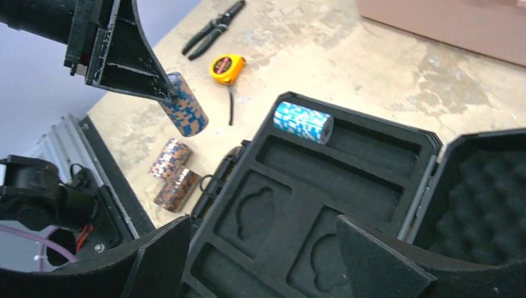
Question: How much distance separates the camera from the yellow tape measure seen at <227, 65>?
(1) 0.49 m
(2) 1.97 m
(3) 0.98 m
Answer: 1

Question: Which side would I find the yellow tape measure seen at <227, 65> on relative to my fingers, left or right?
(1) right
(2) left
Answer: 2

